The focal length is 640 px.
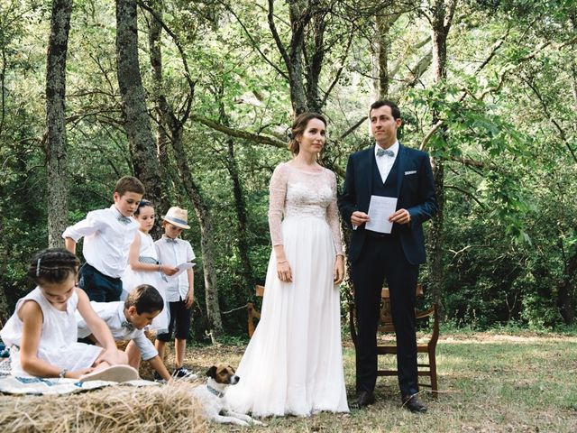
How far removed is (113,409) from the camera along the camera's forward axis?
9.48 ft

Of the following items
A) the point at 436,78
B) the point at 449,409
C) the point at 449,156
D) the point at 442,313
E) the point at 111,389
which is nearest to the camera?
the point at 111,389

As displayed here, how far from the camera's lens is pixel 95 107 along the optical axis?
12.9m

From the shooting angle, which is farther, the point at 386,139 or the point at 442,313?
the point at 442,313

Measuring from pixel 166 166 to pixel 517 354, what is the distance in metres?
9.60

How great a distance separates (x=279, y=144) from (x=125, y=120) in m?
8.36

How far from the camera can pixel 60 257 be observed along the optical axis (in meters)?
3.55

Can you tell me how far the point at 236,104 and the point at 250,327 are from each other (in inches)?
433

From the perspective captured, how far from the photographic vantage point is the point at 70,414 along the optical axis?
2814 mm

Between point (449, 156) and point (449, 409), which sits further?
point (449, 156)

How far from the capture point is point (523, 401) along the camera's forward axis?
5270 millimetres

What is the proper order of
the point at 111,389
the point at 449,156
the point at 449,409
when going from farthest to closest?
the point at 449,156, the point at 449,409, the point at 111,389

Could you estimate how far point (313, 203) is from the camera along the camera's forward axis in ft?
17.3

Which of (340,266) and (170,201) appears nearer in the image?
(340,266)

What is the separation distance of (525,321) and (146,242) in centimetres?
1686

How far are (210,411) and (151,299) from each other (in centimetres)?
97

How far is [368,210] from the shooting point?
16.9ft

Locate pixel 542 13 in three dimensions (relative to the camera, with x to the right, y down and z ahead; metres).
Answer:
(3.28, -2.63, 8.27)

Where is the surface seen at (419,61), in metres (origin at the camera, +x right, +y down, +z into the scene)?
(3.58, -4.21, 17.42)

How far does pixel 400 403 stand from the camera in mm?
5246

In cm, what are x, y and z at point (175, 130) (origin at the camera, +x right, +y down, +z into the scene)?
(-240, -183, 1357)

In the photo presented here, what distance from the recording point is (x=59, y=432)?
9.04 ft

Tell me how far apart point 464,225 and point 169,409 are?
1860cm
